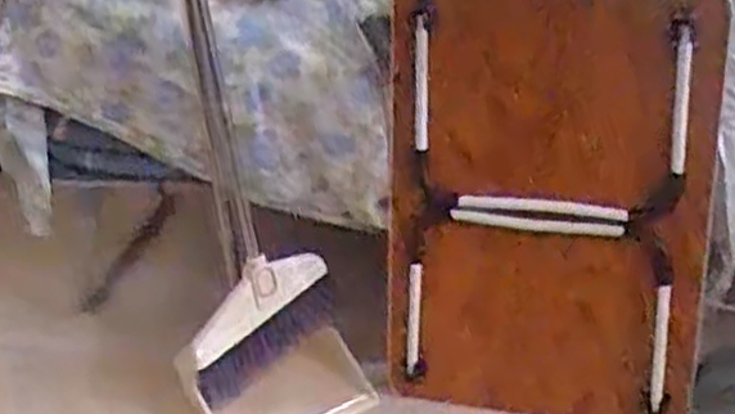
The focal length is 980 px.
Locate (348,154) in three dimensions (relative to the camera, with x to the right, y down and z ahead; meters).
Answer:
(-0.028, -0.079, 1.491)

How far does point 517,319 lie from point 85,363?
0.709m

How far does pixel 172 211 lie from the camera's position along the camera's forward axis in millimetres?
1590

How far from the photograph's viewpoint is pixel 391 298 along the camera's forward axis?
1.601 m

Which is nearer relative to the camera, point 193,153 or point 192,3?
point 192,3

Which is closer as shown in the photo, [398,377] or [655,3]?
[655,3]

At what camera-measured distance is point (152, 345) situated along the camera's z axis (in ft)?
5.271

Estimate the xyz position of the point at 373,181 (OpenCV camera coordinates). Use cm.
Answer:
(0.9, -3.9, 152.9)

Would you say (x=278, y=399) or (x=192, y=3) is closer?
(x=192, y=3)

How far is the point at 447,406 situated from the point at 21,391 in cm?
69.6

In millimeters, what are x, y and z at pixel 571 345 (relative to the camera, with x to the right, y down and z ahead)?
(315, 214, 1510)

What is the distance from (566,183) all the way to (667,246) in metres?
0.175

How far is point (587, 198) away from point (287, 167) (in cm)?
45.8

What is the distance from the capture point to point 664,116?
144.3 cm

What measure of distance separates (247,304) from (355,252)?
0.202 m

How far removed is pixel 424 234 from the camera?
1539mm

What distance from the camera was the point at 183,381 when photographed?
1550 millimetres

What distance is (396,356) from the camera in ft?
5.288

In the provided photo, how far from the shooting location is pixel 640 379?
146.7 cm

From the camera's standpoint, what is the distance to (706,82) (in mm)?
1414

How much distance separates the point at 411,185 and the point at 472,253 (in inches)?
5.63
